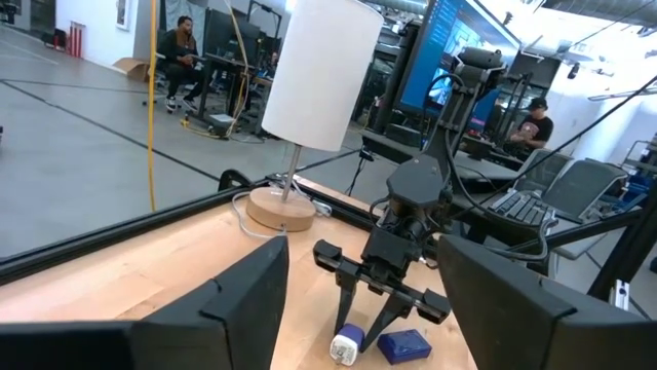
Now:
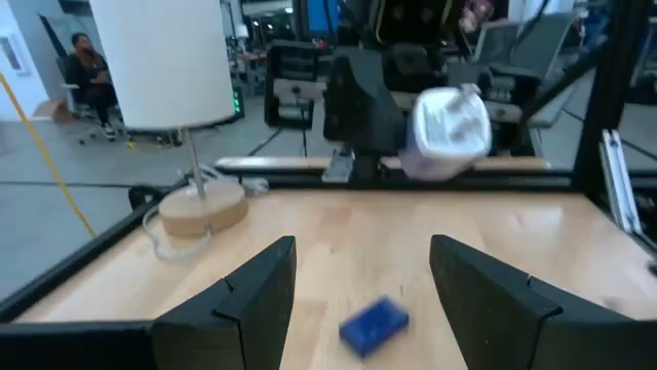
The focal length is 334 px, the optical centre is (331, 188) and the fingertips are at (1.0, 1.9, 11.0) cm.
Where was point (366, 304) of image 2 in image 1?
[400, 331]
